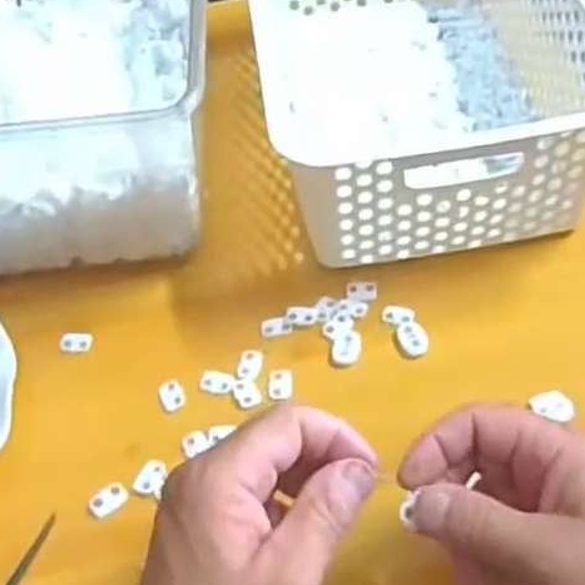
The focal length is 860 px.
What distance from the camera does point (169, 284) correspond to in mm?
554

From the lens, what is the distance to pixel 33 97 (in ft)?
1.93

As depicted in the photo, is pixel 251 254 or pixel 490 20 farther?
pixel 490 20

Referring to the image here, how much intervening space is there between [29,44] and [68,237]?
0.21 metres

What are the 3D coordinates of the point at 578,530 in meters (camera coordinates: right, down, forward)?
(0.109, 0.090, 0.330)

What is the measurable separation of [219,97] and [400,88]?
0.14 m

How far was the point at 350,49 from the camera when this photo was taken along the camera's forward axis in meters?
0.68

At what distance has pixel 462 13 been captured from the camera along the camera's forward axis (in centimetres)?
68.3

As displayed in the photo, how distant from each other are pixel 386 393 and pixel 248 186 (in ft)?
0.62

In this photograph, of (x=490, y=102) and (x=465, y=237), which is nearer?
(x=465, y=237)

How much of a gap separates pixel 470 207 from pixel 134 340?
21.4 centimetres

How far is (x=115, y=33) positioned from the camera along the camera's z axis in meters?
0.66

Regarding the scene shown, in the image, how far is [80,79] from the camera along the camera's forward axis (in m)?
0.61

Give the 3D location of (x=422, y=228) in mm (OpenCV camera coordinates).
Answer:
(77, -38, 507)

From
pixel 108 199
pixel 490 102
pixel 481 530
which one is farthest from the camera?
pixel 490 102

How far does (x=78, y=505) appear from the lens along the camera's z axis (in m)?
0.46

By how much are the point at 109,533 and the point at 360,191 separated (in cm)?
22.1

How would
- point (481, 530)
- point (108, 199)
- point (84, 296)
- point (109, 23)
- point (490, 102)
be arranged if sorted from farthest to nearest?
point (109, 23) > point (490, 102) > point (84, 296) > point (108, 199) > point (481, 530)

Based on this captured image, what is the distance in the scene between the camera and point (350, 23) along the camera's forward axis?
0.70m

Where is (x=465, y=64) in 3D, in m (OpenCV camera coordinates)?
(0.130, -0.171, 0.631)

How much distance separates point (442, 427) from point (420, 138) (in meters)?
0.25

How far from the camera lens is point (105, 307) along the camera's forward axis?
544 millimetres

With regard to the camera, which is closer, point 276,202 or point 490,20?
point 276,202
